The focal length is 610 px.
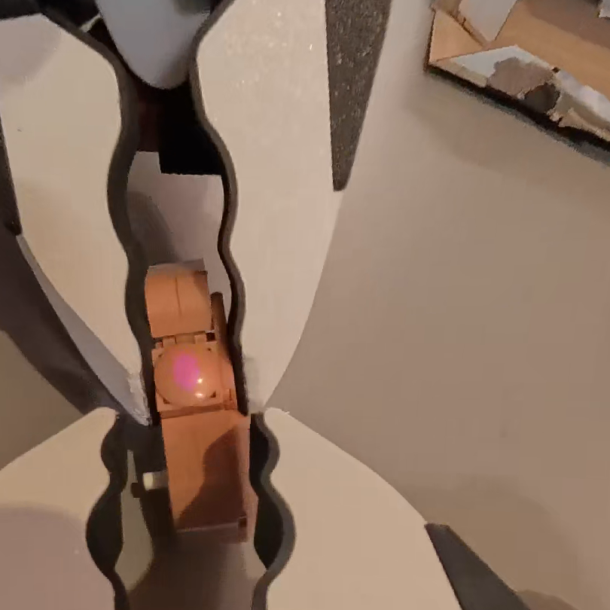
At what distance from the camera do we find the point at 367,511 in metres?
0.096

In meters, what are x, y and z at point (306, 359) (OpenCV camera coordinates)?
(0.000, 0.021, 0.221)

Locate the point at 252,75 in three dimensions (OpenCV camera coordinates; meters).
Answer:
(-0.012, -0.044, 0.139)

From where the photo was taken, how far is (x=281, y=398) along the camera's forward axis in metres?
0.206

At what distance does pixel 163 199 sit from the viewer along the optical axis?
245 mm

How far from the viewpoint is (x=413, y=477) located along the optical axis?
0.674 ft

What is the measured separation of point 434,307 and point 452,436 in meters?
0.058

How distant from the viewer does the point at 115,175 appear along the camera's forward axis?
141 mm

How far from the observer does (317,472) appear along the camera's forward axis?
0.104 meters

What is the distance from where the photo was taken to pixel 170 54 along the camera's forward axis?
15.9cm

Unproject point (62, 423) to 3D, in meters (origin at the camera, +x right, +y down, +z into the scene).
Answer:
(-0.073, 0.035, 0.171)

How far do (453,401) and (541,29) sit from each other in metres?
0.287

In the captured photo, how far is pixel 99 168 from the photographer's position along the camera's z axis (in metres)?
0.137

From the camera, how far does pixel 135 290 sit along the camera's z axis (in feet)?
0.470

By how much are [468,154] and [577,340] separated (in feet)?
0.352
